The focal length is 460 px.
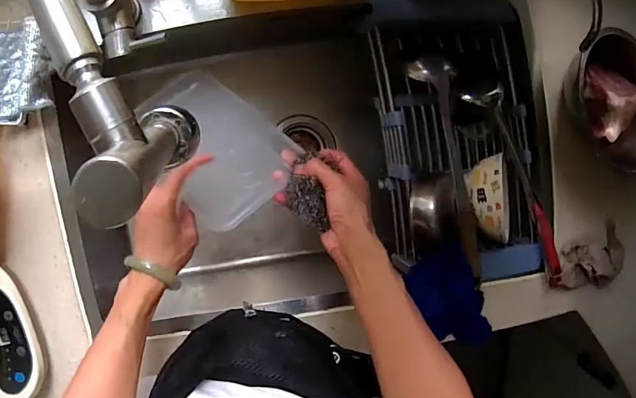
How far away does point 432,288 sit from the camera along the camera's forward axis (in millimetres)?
564

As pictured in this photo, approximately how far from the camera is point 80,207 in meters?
0.151

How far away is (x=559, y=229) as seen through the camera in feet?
2.040

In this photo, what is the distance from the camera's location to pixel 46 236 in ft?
1.633

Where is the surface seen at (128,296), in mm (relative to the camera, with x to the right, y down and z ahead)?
(-189, 96, 421)

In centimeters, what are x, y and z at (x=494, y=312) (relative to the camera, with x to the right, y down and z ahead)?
(26.3, 15.0, 61.5)

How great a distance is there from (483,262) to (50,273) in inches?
22.88

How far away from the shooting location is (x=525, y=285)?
626mm

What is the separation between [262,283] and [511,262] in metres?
0.412

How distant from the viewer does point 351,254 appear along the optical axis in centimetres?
45.2

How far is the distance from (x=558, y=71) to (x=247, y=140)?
472mm

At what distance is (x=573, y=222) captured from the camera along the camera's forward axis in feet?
2.028

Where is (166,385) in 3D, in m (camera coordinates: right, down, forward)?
(-0.152, 0.190, 0.418)

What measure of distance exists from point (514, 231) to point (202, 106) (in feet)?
1.590

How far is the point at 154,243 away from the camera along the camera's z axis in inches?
17.49

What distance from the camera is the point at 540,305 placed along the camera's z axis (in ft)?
2.083

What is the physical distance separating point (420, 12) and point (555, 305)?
470 millimetres
